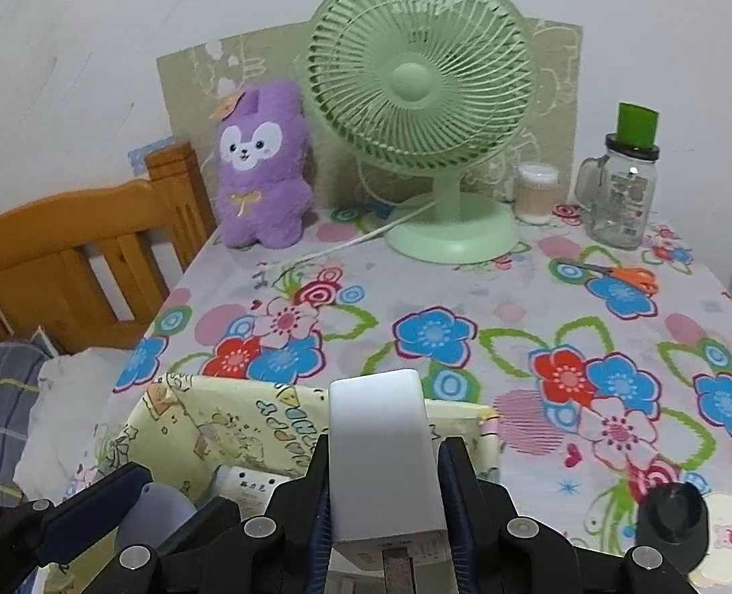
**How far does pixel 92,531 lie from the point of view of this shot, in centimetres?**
approx. 10 cm

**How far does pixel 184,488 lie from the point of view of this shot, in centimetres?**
approx. 23 cm

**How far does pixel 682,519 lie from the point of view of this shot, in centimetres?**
approx. 18 cm

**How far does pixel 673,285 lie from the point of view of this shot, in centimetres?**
approx. 40 cm

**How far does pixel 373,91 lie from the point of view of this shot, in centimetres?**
approx. 33 cm

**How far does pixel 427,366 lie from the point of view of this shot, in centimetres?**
approx. 34 cm

